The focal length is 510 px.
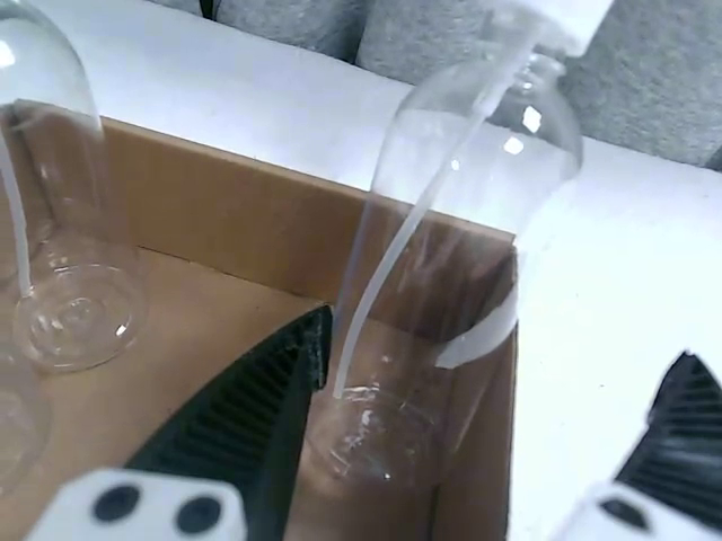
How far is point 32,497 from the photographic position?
0.139m

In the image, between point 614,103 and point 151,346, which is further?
point 614,103

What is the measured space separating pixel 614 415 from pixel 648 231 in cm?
11.3

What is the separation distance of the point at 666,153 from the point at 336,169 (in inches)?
7.66

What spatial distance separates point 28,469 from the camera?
14.4cm

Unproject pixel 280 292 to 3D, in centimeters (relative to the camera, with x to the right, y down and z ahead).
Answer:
(-3.6, 0.8, 20.0)

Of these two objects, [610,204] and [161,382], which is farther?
[610,204]

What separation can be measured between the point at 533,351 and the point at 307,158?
0.139m

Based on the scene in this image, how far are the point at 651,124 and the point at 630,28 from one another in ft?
0.195

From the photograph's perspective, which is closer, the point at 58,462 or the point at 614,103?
the point at 58,462

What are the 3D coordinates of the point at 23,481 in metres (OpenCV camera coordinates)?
(-0.097, 0.059, 0.141)

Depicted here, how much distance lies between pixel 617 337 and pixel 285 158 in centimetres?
16.7

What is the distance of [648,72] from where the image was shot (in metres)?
0.262

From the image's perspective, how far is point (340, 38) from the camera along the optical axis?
0.315 m

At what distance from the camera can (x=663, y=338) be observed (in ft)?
0.670

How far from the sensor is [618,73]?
26.6cm

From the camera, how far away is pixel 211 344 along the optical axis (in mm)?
180

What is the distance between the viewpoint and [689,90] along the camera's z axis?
263 millimetres

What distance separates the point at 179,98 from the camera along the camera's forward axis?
0.874ft

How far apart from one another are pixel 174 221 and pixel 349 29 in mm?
188

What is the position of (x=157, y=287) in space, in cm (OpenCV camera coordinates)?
(-8.1, 0.6, 19.2)
